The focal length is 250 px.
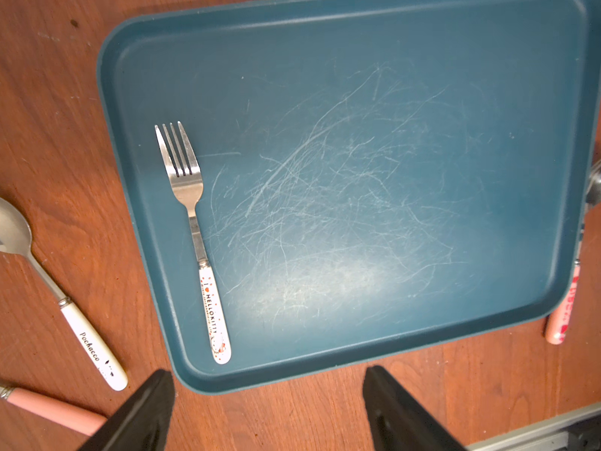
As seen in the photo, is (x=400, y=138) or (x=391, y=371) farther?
(x=391, y=371)

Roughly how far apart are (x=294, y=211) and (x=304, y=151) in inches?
1.74

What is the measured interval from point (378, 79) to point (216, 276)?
18.9 centimetres

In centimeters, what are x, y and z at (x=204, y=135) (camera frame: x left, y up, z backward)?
(7.0, 6.1, -17.6)

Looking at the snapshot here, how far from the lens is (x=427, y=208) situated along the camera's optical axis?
0.231 m

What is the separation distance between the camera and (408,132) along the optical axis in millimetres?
212

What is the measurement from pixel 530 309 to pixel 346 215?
22.3 centimetres

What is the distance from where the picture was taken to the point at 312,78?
0.186 meters

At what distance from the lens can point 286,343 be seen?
0.228m

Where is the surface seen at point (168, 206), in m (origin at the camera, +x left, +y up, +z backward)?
(0.099, 0.013, -0.180)

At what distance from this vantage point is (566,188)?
0.847ft

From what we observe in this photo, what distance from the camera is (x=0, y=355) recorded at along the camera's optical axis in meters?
0.175

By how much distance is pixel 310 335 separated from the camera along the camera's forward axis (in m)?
0.231

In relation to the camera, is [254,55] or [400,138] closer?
[254,55]

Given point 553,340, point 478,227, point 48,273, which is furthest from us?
point 553,340

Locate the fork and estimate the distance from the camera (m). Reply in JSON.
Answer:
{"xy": [193, 234], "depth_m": 0.183}

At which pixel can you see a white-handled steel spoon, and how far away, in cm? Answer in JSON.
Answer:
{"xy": [33, 265], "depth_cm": 16.5}

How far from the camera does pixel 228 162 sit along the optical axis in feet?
0.602

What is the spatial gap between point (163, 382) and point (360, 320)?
19.2 cm
